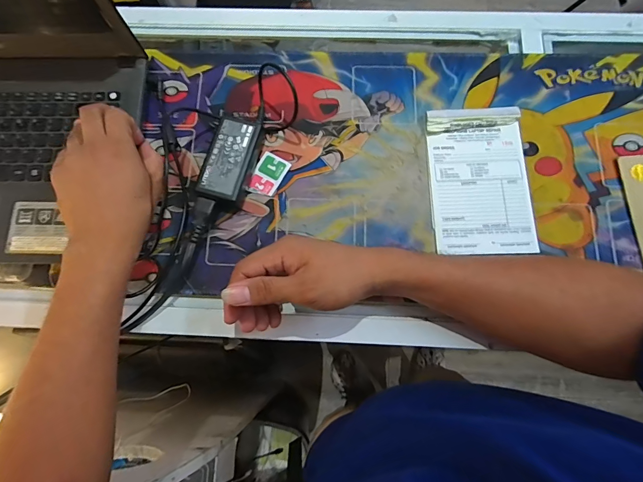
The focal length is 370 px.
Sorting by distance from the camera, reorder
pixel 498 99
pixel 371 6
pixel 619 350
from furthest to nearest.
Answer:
pixel 371 6 > pixel 498 99 > pixel 619 350

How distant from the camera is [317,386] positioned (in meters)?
1.364

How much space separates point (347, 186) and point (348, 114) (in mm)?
88

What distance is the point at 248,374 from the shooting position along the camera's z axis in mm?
1084

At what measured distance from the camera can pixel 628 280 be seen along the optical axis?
0.298m

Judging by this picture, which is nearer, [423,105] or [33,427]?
[33,427]

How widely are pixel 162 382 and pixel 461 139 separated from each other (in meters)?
1.008

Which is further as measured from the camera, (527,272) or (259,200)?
(259,200)

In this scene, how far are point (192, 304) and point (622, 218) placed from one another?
0.466 m

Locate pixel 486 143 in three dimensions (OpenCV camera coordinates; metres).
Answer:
(0.186, -0.110, 0.414)

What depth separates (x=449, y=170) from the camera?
1.334ft

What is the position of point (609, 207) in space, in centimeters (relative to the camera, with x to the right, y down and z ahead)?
(31.0, -3.7, 39.5)

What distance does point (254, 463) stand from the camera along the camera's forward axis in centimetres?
112.0

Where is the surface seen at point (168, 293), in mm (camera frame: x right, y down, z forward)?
(-159, 54, 382)

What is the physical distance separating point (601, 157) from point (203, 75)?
0.470 m

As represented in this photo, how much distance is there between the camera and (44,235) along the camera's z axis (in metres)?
0.383

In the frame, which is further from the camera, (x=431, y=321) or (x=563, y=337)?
(x=431, y=321)

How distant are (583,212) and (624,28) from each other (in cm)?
25.6

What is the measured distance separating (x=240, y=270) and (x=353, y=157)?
186 millimetres

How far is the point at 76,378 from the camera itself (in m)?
0.284

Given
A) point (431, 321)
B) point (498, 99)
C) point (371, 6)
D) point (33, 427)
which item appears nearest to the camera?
point (33, 427)

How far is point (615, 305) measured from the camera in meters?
0.292

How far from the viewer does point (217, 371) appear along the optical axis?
1.042 m
